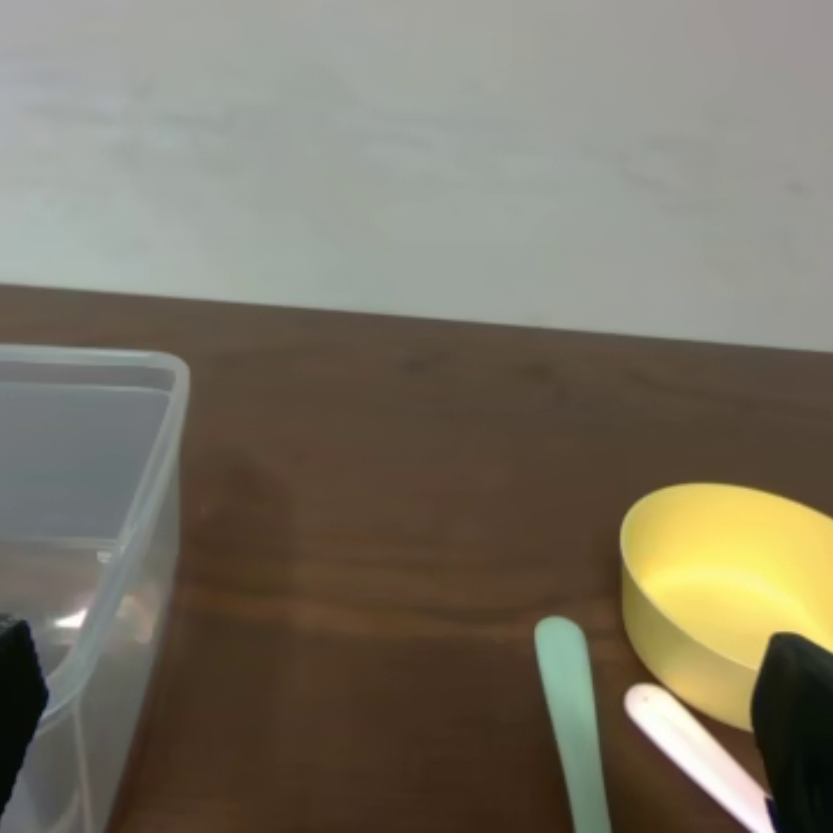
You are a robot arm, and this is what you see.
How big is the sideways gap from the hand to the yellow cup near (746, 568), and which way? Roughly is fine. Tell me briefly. I'd say 17 centimeters right.
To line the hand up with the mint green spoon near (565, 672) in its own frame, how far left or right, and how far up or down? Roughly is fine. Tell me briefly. Shift 7 centimeters right and 15 centimeters down.
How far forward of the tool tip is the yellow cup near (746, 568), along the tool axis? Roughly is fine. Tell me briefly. 23 centimeters in the pointing direction.
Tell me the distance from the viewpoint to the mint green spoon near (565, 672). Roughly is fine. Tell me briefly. About 31 centimeters.
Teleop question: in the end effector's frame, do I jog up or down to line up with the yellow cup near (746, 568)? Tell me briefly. It's down in the gripper's frame.
